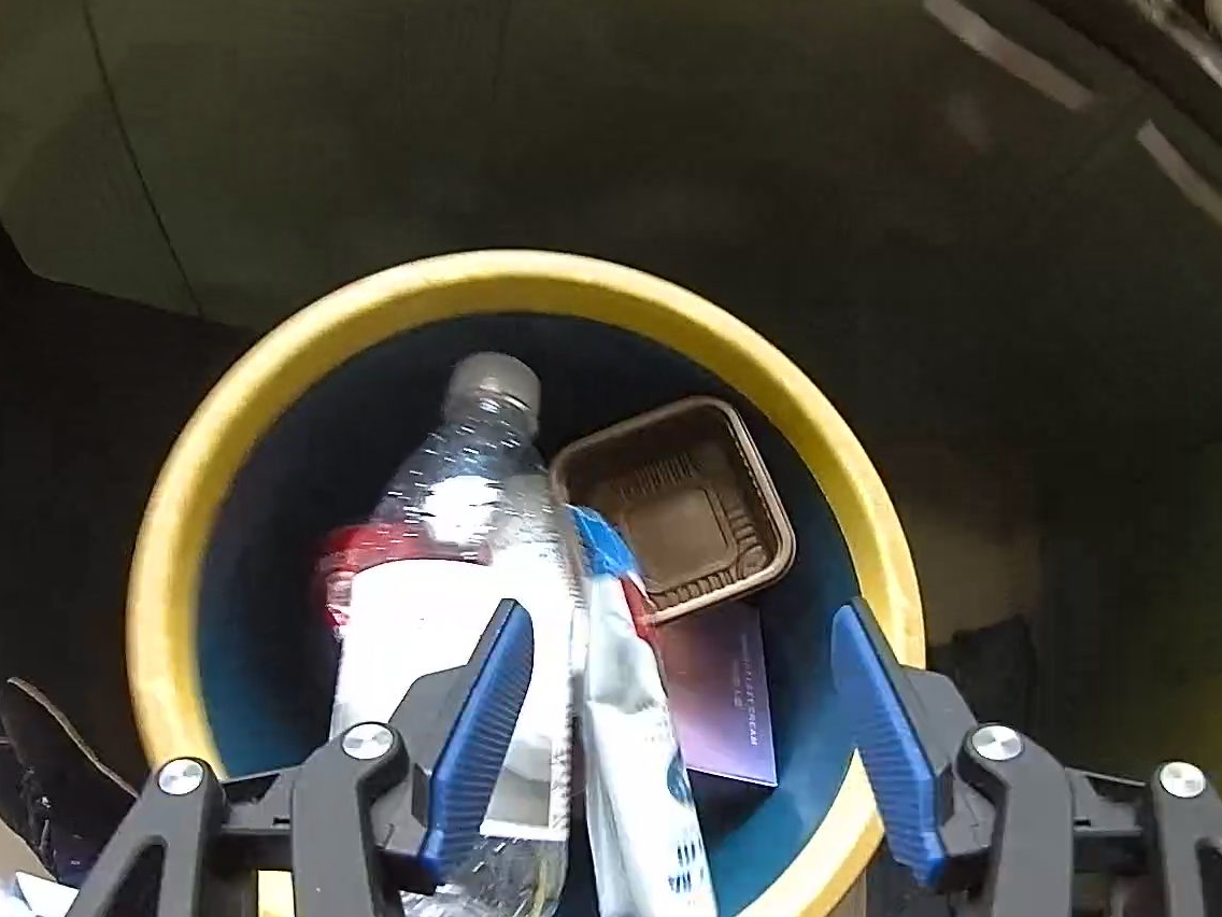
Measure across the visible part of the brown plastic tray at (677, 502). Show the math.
Real size ≈ 6.9 cm
Opposite edges: (634, 416), (722, 603)
Size in pixels = sqrt((722 - 634)^2 + (603 - 416)^2) = 207 px
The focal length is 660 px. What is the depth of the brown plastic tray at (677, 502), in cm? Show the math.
Depth = focal length * real size / size in pixels = 660 * 6.9 / 207 = 22.0 cm
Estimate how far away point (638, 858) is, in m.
0.157
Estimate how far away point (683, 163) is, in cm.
45.7
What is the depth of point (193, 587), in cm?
13.9
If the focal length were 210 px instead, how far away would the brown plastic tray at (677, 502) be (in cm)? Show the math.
Depth = focal length * real size / size in pixels = 210 * 6.9 / 207 = 7.0 cm
